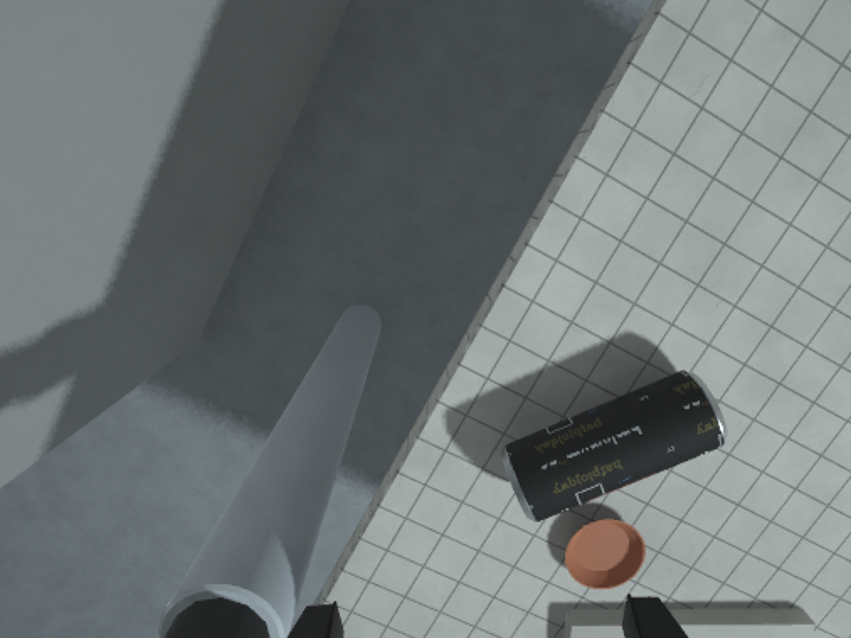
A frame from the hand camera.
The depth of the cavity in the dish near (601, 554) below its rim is 0.9 cm.
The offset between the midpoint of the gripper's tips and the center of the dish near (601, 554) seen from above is 22.0 cm.
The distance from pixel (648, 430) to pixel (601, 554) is 12.9 cm.
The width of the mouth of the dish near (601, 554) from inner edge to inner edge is 5.5 cm.
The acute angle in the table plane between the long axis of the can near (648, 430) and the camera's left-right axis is 25 degrees.
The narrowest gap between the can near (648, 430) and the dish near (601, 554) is 3.4 cm.
